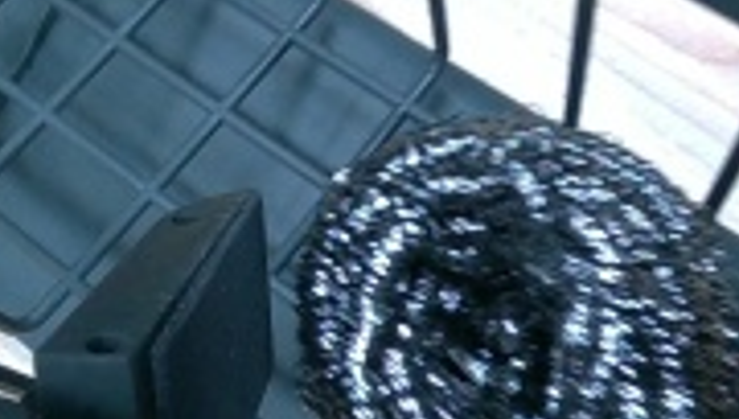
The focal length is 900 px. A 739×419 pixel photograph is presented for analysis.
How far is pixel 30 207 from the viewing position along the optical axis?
0.191 meters

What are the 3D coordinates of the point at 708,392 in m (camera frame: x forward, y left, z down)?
(0.091, -0.036, 0.019)

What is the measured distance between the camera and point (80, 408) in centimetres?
6.9

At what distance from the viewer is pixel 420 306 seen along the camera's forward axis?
0.097 meters

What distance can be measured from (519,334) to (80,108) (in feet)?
0.412

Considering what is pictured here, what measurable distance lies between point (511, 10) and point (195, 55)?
7.9 cm

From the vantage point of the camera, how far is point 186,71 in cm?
18.5

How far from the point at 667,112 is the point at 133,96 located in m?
0.117

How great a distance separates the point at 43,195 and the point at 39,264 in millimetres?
14

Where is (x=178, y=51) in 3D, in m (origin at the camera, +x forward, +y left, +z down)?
(0.186, 0.038, -0.032)

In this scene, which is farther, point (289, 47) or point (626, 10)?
point (626, 10)

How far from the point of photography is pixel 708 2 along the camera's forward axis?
0.330ft

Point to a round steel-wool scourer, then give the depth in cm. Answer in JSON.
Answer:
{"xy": [519, 347], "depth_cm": 9.4}

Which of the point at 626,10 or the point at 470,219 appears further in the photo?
the point at 626,10

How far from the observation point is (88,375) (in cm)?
6.9

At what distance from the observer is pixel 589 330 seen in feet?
0.301

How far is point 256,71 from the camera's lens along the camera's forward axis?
0.574 feet

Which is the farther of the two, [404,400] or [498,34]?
[498,34]
